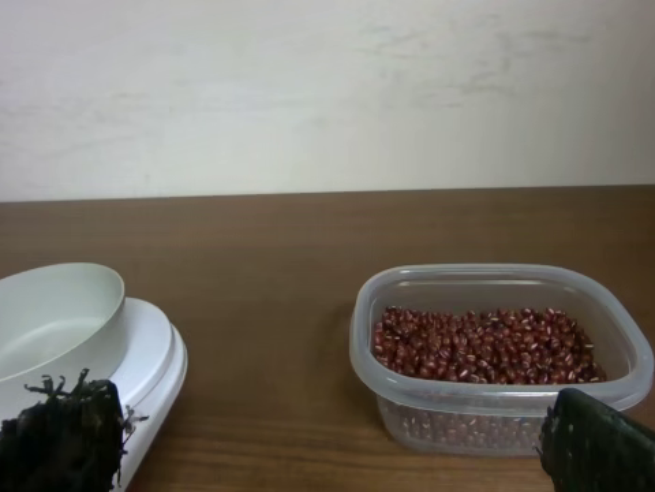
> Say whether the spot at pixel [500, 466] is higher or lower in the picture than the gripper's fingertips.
lower
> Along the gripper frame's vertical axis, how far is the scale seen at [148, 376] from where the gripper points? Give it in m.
0.128 m down
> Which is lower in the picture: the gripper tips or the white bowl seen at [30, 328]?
the gripper tips
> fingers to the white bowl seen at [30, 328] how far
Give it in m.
approx. 0.323 m
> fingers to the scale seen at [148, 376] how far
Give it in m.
approx. 0.239 m
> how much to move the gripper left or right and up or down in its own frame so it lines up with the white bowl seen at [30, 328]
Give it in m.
0.229 m left; 0.118 m down
